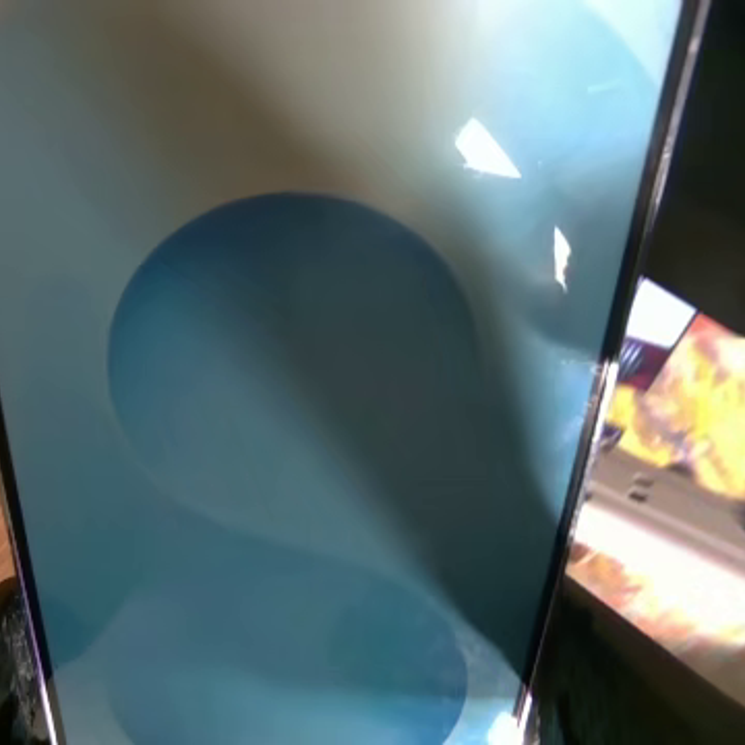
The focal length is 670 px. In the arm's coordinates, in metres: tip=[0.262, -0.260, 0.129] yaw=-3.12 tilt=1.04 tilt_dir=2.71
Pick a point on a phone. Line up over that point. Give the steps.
Phone: at (301, 203)
Going straight down, the gripper lands at: (283, 612)
Error right in the picture ≈ 0.013 m
Error up in the picture ≈ 0.058 m
Picture right, in the arm's axes = (cos(yaw), sin(yaw)) = (cos(-3.12), sin(-3.12)) = (-1.000, -0.022)
Picture up, in the arm's axes = (-sin(yaw), cos(yaw)) = (0.022, -1.000)
Move = error right × picture right + error up × picture up = 0.013 × (-1.000, -0.022) + 0.058 × (0.022, -1.000) = (-0.012, -0.058) m
New position = tip + move = (0.262, -0.260) + (-0.012, -0.058) = (0.250, -0.318) m
Distance to move = √((-0.012)² + (-0.058)²) = 0.059 m
Already lined up (within 0.02 m)? 0.059 ≥ 0.02, so no
